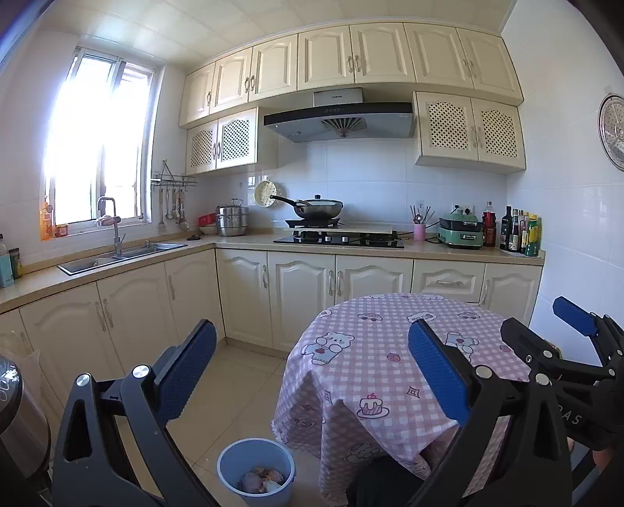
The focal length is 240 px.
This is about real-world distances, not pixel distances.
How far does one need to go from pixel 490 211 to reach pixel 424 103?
0.806m

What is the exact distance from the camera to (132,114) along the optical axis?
51.24 inches

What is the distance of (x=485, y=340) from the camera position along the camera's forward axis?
0.435 meters

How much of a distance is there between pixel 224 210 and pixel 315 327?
4.838ft

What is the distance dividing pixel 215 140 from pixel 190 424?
1.952 meters

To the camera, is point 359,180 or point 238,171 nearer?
point 359,180

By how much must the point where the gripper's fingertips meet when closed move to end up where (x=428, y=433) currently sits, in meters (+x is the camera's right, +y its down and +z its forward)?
(0.164, 0.216, 0.105)

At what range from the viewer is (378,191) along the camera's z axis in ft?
5.457

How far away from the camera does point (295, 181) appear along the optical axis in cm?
185.9

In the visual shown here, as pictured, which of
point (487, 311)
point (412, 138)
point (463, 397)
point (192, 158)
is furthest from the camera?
point (192, 158)

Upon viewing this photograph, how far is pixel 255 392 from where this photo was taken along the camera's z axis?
118.2 cm

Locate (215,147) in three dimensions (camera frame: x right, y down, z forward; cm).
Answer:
(-76.9, -85.3, 169.2)

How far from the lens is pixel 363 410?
309 millimetres

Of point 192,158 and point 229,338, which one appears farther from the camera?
point 192,158

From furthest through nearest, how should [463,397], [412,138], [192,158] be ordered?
[192,158], [412,138], [463,397]

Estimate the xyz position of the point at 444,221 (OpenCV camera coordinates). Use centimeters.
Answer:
(78.7, -19.1, 126.4)

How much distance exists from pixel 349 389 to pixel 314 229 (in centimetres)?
112.5

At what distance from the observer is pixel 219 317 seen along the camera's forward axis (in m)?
1.574

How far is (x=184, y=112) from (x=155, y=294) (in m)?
1.562

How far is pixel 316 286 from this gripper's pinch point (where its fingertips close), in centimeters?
120.6

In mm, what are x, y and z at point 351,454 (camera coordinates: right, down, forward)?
(85, 428, 376)

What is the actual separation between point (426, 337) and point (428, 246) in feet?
4.336

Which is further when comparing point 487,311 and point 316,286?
point 316,286

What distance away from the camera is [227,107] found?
146.8 cm

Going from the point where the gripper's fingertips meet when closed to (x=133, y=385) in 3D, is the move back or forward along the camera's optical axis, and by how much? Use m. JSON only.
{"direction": "back", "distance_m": 0.072}

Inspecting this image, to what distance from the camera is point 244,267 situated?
4.804 ft

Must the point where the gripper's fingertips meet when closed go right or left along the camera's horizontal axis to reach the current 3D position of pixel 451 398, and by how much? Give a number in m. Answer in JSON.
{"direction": "right", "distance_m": 0.055}
